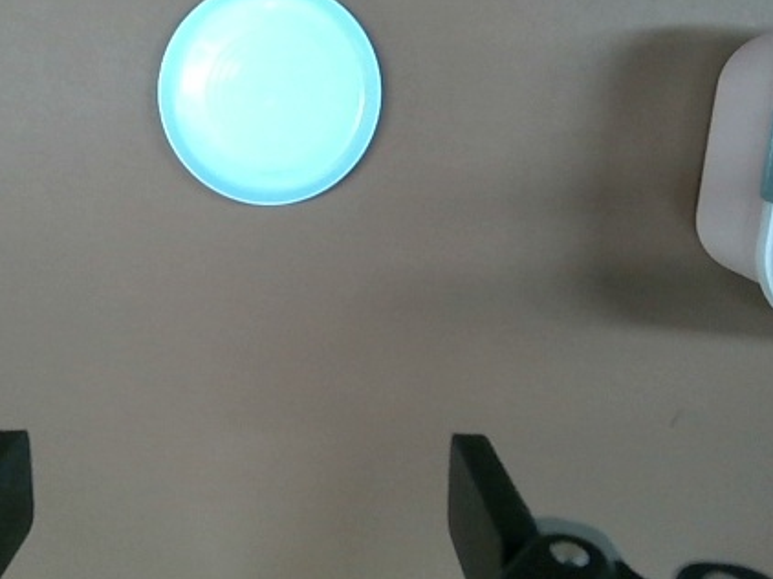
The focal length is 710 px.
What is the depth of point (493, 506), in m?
0.121
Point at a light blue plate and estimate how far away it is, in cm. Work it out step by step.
Location: (268, 92)
Endpoints: (158, 92), (380, 92)
Size in the image = 380 − 158 = 222 px
Physical size ≈ 18.5 cm
Distance from the camera = focal length × physical size ÷ size in the image = 710 × 18.5 ÷ 222 = 59.2 cm
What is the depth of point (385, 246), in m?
0.620
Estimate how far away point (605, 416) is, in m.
0.630
